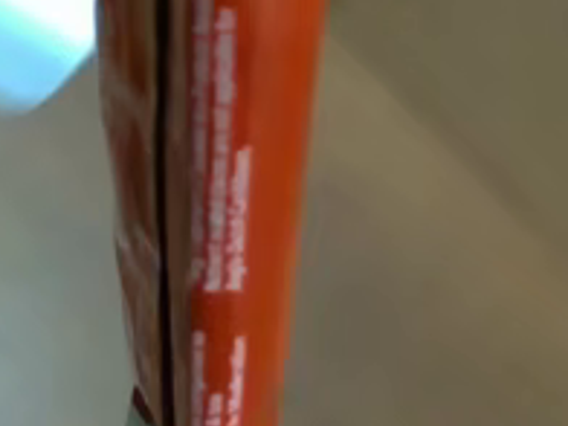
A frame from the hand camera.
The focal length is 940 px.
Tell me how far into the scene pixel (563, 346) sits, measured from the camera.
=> 476 mm
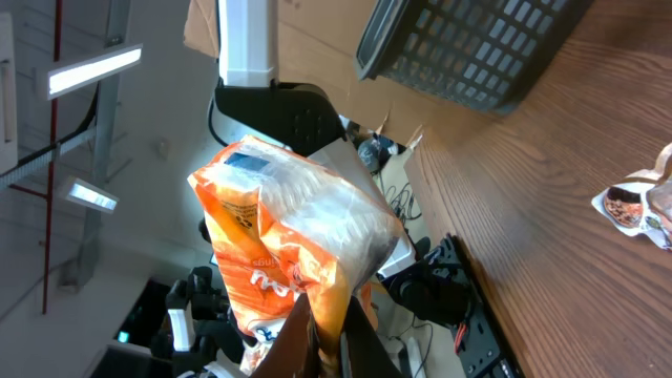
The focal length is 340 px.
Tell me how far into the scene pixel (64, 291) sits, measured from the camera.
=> 3763 mm
